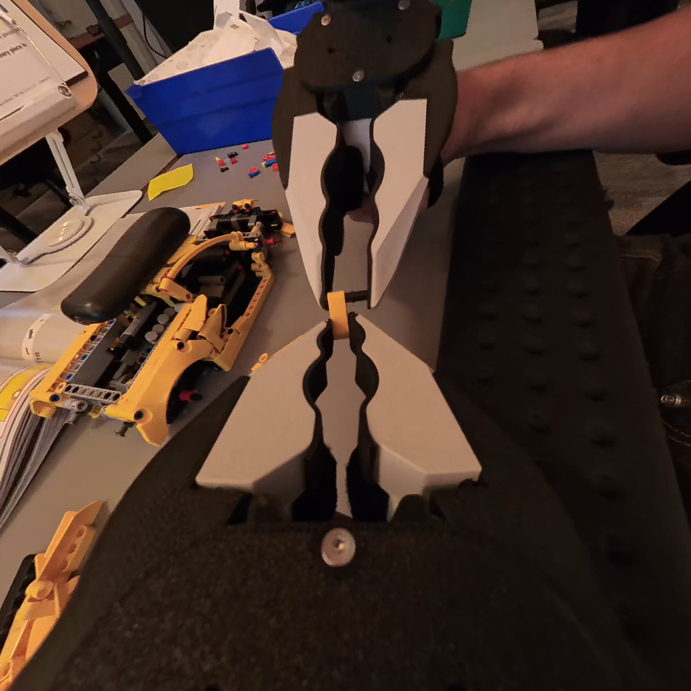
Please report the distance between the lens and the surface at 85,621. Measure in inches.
1.8 inches

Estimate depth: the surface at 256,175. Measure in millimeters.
412 millimeters

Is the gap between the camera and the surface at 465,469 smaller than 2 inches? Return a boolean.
false

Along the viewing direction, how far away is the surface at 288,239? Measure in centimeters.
30.8 centimeters

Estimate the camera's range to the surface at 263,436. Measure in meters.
0.074 meters

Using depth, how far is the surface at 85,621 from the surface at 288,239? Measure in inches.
12.1 inches

